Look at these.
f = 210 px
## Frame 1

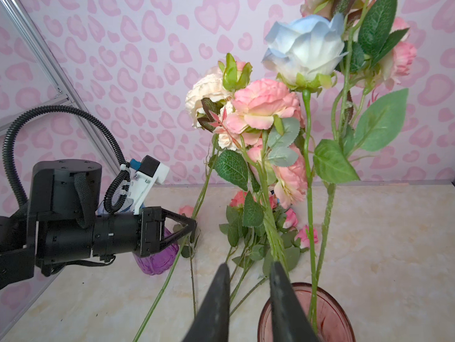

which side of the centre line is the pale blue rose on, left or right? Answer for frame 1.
Right
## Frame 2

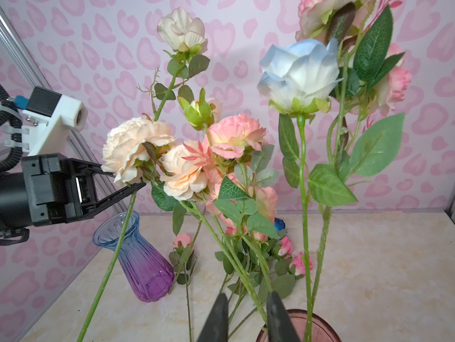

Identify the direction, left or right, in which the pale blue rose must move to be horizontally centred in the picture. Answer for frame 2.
Left
